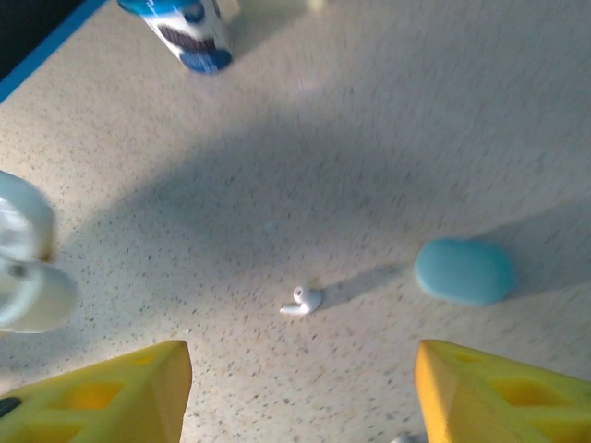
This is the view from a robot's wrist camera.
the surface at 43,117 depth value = 46.1 centimeters
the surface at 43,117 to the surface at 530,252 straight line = 55.6 centimeters
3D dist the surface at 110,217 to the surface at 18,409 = 33.9 centimeters
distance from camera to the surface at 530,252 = 24.9 centimeters
